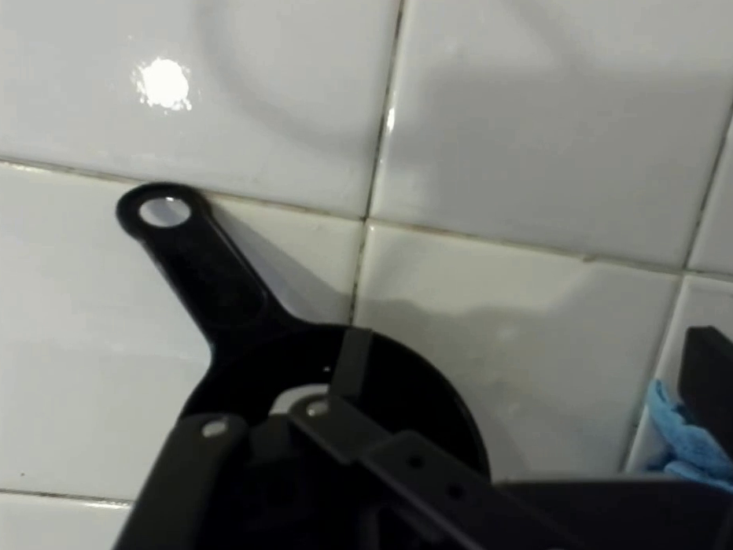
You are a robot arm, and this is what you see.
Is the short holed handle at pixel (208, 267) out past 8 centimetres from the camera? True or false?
true
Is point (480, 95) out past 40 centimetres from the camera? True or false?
false
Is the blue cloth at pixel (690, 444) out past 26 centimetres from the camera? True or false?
false
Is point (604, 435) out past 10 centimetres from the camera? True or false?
true
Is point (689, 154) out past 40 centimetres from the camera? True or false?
false
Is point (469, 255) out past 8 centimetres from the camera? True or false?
true
